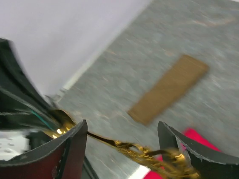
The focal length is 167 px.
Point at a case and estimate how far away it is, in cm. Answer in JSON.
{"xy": [168, 89], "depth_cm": 49.7}
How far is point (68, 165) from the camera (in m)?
0.099
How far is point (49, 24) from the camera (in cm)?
61.2
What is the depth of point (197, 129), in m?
0.425
